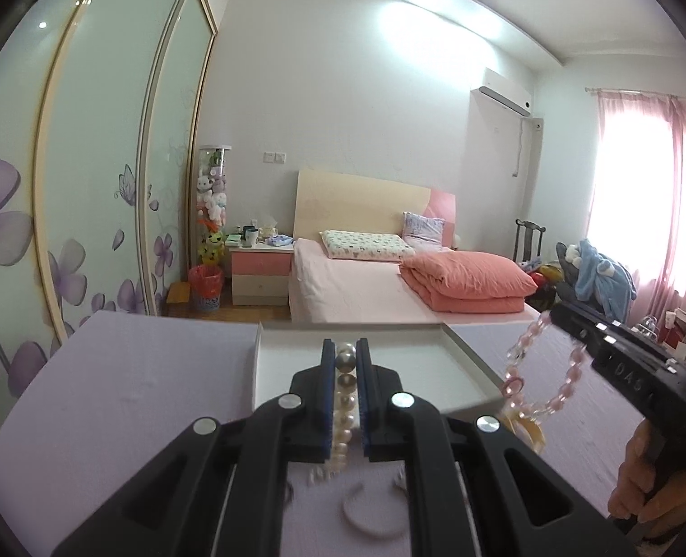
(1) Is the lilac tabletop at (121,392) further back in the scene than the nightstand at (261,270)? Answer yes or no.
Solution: no
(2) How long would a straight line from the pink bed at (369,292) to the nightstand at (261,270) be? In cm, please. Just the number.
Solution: 88
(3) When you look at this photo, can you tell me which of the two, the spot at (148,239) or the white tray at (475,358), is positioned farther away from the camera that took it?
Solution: spot at (148,239)
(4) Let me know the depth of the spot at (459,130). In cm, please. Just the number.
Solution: 227
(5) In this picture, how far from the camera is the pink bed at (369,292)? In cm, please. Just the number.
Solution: 144
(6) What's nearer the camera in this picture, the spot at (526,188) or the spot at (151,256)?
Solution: spot at (151,256)
